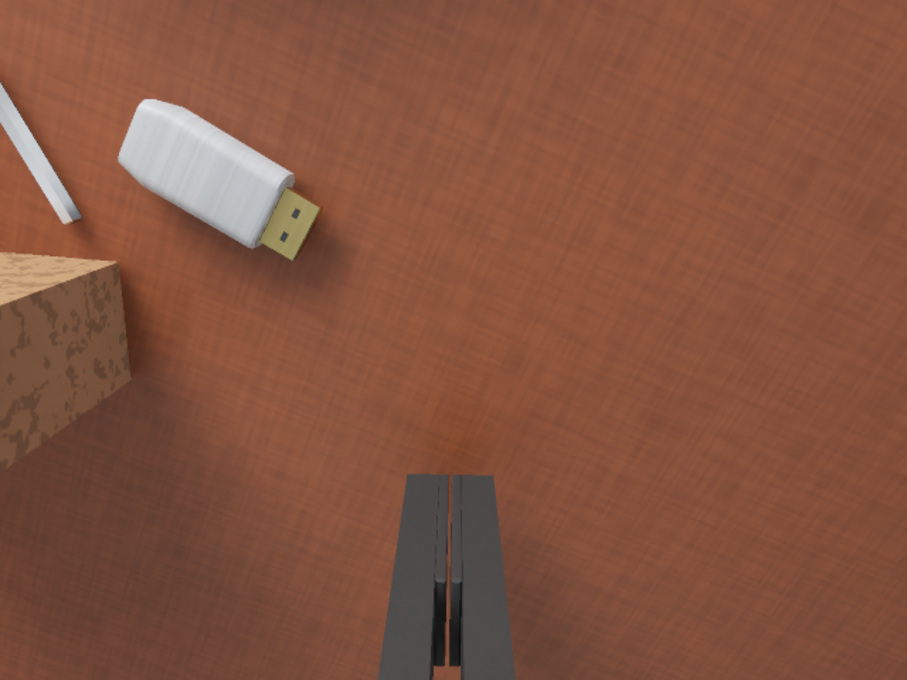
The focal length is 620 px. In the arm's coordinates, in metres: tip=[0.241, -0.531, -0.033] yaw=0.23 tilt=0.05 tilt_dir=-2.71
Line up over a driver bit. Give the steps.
Driver bit: pixel (37, 160)
Where the gripper would land: (452, 484)
Offset right in the image ≈ -0.096 m
Offset up in the image ≈ 0.082 m
Image right, in the arm's axes = (cos(yaw), sin(yaw)) = (cos(0.23), sin(0.23)) = (0.974, 0.228)
Image up, in the arm's axes = (-sin(yaw), cos(yaw)) = (-0.228, 0.974)
Move = offset right * image right + offset up * image up = -0.096 * (0.974, 0.228) + 0.082 * (-0.228, 0.974) = (-0.112, 0.058) m
Goal = tip + move = (0.241, -0.531) + (-0.112, 0.058) = (0.129, -0.473) m
Length of the move = sqrt((-0.112)^2 + 0.058^2) = 0.126 m
Lined up before moving (within 0.02 m)? 0.126 >= 0.02, so no
